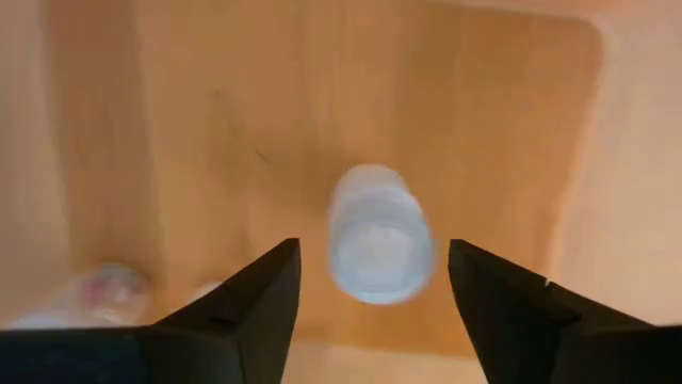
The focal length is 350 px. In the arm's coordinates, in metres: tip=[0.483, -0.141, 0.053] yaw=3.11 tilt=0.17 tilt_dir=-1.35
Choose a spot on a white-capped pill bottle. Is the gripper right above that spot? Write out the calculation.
White-capped pill bottle: at (379, 235)
Where the gripper would land: (379, 252)
Offset right in the picture ≈ 0.000 m
Offset up in the picture ≈ 0.008 m
Picture right, in the arm's axes = (cos(yaw), sin(yaw)) = (cos(3.11), sin(3.11)) = (-1.000, 0.032)
Picture up, in the arm's axes = (-sin(yaw), cos(yaw)) = (-0.032, -1.000)
Move = offset right · picture right + offset up · picture up = 0.000 · (-1.000, 0.032) + 0.008 · (-0.032, -1.000) = (0.000, -0.008) m
Goal = tip + move = (0.483, -0.141) + (0.000, -0.008) = (0.483, -0.149) m
Distance to move = √(0.000² + (-0.008)²) = 0.008 m
Lined up (within 0.02 m)? 0.008 < 0.02, so yes
